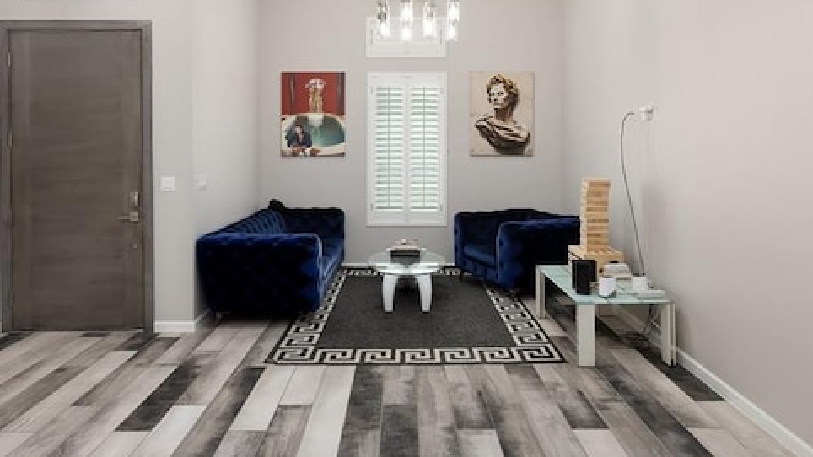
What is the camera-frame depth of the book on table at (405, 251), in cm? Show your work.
Edges: (387, 249), (423, 251)
Actual size across the line of sight ≈ 32.5 cm
Size in the image = √((423 - 387)² + (251 - 249)²) = 36 px
Focal length ≈ 590 px
Distance = focal length × actual size / size in the image = 590 × 32.5 / 36 = 532.6 cm
